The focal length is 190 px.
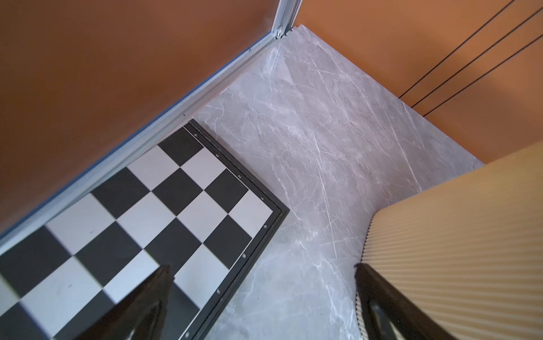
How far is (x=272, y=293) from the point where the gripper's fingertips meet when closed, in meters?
0.149

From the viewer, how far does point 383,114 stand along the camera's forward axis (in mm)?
416

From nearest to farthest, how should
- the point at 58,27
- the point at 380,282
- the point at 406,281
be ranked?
the point at 380,282 < the point at 58,27 < the point at 406,281

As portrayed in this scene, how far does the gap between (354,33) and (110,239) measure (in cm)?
56.1

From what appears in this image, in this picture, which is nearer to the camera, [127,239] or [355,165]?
[127,239]

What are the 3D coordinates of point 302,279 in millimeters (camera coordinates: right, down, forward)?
(45, 129, 232)

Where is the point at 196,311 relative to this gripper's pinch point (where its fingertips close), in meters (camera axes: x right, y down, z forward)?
(-0.059, 0.065, 0.066)

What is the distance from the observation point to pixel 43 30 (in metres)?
0.135

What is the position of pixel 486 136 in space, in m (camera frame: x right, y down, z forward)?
(0.506, -0.064, 0.434)

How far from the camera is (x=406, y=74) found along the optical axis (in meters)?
0.439

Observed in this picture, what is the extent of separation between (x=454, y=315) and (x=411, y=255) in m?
0.060

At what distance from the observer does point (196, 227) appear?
7.43 inches

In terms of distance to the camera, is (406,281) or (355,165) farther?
(355,165)

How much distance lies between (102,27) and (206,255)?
0.695 ft

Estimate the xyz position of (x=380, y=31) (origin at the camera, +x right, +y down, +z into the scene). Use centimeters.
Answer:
(25.2, -27.7, 41.4)

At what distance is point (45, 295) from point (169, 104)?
0.241 metres

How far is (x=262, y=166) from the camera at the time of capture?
0.279m

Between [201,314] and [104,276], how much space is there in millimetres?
84

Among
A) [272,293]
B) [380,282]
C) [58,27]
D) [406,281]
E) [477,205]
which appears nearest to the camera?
[380,282]

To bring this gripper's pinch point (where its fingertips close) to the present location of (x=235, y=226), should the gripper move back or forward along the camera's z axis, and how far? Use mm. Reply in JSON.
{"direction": "forward", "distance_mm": 104}

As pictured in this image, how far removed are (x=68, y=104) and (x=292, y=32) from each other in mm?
439

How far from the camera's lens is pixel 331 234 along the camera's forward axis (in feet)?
0.875

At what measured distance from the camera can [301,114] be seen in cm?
34.5

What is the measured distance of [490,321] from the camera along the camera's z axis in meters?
0.121

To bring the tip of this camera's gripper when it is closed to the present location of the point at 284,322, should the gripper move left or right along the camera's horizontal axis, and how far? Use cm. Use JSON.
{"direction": "right", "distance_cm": 2.0}

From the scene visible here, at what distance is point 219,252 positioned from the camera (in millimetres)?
185

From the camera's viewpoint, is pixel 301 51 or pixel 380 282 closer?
pixel 380 282
